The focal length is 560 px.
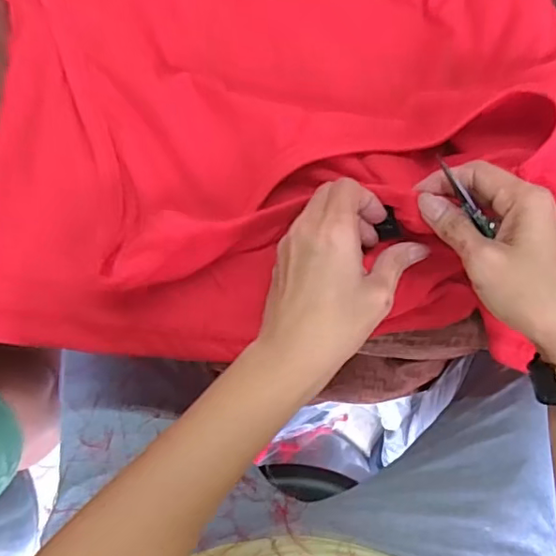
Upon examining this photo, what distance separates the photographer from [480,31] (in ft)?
1.462

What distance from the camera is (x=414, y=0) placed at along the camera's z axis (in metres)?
0.464

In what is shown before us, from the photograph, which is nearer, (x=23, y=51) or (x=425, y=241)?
(x=425, y=241)

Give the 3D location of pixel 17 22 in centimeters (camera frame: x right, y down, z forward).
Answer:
(-18.1, -17.9, 44.4)

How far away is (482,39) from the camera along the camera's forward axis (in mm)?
445

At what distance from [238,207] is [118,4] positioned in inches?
6.99

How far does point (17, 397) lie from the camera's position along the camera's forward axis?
0.620m

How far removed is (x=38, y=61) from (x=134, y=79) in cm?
6.8

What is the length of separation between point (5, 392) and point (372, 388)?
0.450 meters

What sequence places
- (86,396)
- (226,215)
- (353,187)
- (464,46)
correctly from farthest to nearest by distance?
(86,396) → (464,46) → (226,215) → (353,187)

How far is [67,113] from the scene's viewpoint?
1.387 feet

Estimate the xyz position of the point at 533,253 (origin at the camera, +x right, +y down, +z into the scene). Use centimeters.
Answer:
(14.5, -1.4, 30.6)

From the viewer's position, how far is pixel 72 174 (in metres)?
0.410

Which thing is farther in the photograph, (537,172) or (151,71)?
(151,71)

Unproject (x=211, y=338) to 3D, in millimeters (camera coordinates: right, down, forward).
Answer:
(-47, 45, 414)

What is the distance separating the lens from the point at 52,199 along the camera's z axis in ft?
1.338

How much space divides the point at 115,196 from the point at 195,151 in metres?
0.063

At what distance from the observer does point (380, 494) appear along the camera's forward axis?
0.515 metres

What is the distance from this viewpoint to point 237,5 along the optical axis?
46.8 cm

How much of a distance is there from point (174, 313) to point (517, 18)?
0.342 metres

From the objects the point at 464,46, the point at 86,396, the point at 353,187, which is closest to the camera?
the point at 353,187

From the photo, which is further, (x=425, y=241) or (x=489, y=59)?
(x=489, y=59)

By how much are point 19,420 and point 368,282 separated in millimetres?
446
